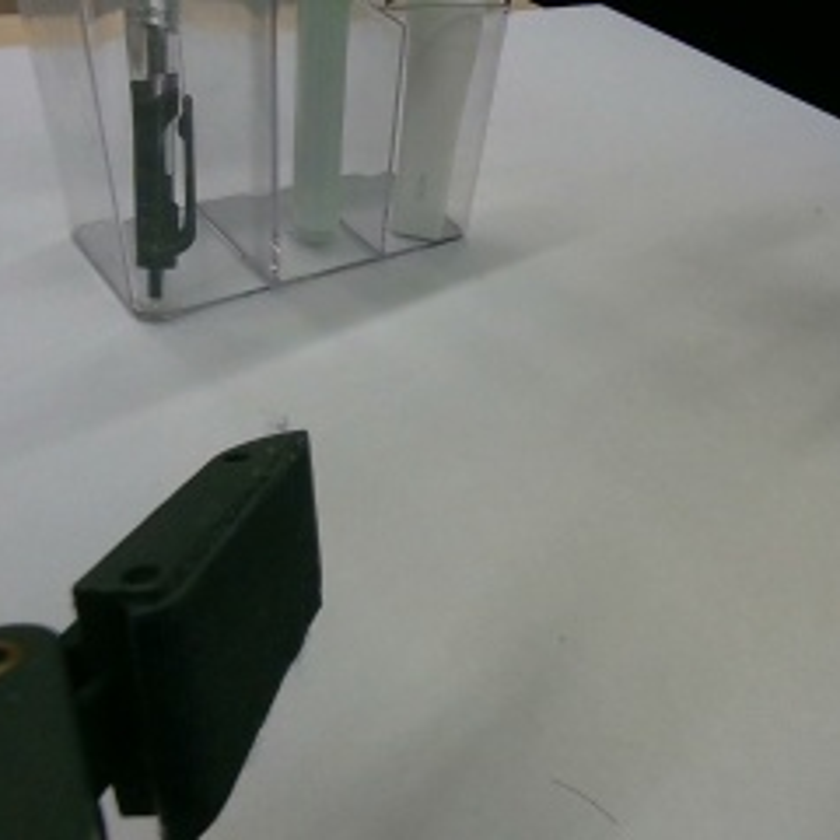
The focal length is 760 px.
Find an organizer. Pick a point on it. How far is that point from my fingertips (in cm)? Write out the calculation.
Where the fingertips would meet: at (599, 471), depth ≈ 11.4 cm
Organizer: at (264, 124), depth ≈ 20.7 cm
Ahead = object depth − fingertip depth = 20.7 − 11.4 = 9.3 cm
Right of the fingertips ≈ -8.4 cm
Down from the fingertips ≈ -8.9 cm
Total distance = √(ahead² + right² + down²) = √(9.3² + (-8.4)² + (-8.9)²) = 15.4 cm
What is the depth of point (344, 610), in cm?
16.9
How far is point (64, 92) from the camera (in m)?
0.197
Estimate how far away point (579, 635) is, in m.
0.177
